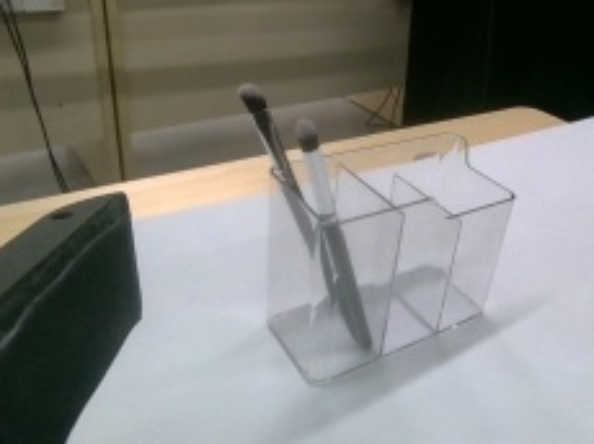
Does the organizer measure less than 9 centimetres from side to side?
No

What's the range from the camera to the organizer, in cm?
Close to 27.3 centimetres.

